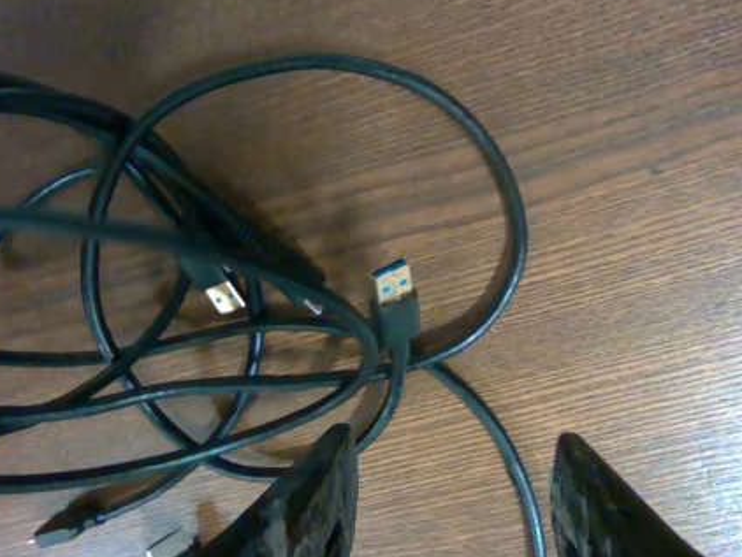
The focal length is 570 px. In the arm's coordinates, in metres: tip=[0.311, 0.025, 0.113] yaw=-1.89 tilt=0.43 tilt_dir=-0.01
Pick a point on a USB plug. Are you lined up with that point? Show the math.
USB plug: at (396, 289)
Spot straight below the gripper: (503, 344)
Error right in the picture ≈ -0.041 m
Error up in the picture ≈ 0.020 m
Picture right, in the arm's axes = (cos(yaw), sin(yaw)) = (cos(-1.89), sin(-1.89)) = (-0.314, -0.949)
Picture up, in the arm's axes = (-sin(yaw), cos(yaw)) = (0.949, -0.314)
Move = error right · picture right + error up · picture up = -0.041 · (-0.314, -0.949) + 0.020 · (0.949, -0.314) = (0.032, 0.033) m
Target = tip + move = (0.311, 0.025) + (0.032, 0.033) = (0.343, 0.058) m
Distance to move = √(0.032² + 0.033²) = 0.046 m
Lined up (within 0.02 m)? 0.046 ≥ 0.02, so no
